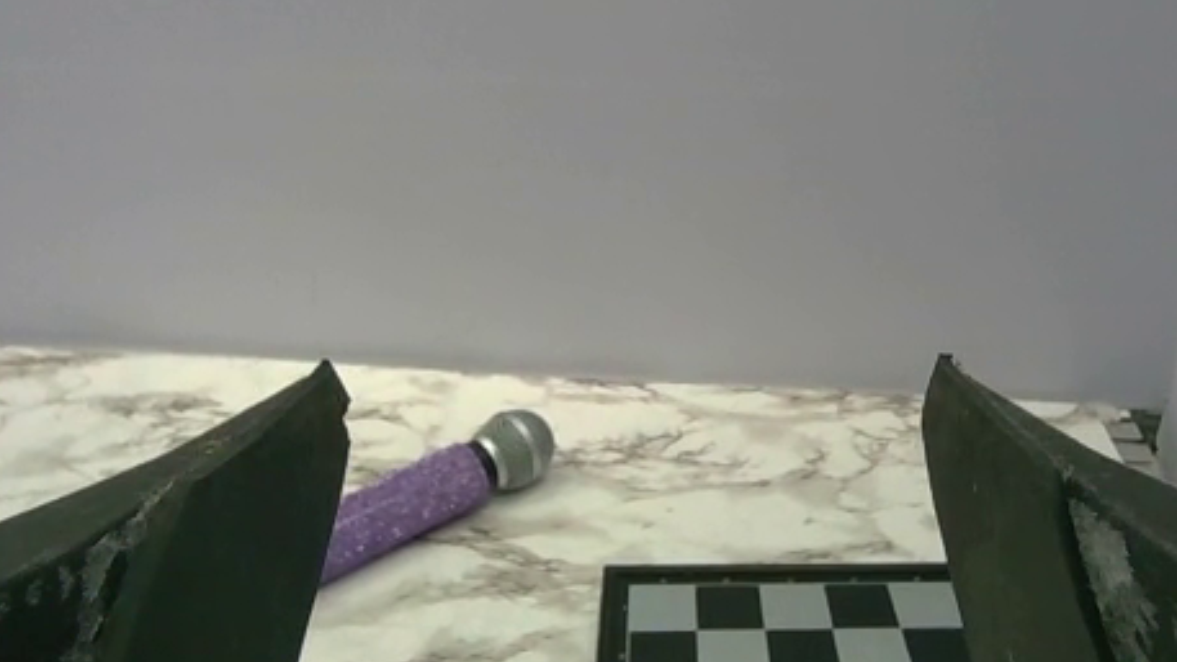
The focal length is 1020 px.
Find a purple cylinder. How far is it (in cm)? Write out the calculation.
Position in the image: (441, 488)
Opposite edges: (381, 481), (411, 538)
Apparent size = sqrt((411 - 381)**2 + (538 - 481)**2) = 64 px
Physical size ~ 3.9 cm
Distance from the camera = focal length * physical size / apparent size = 1020 * 3.9 / 64 = 62.2 cm
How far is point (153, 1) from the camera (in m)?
0.734
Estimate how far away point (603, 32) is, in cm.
71.1
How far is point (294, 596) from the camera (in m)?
0.129
